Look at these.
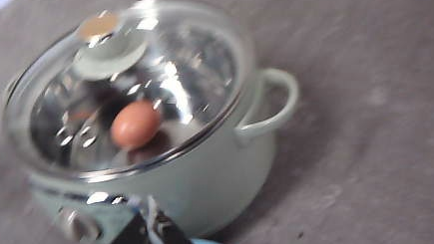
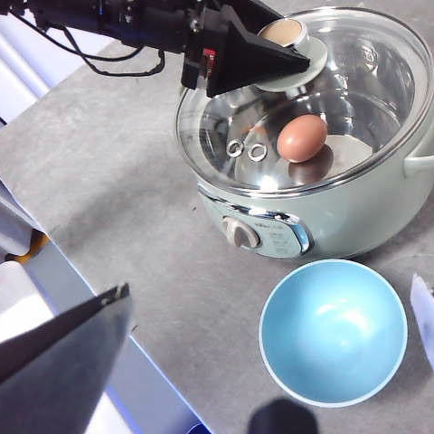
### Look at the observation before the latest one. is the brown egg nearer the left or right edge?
left

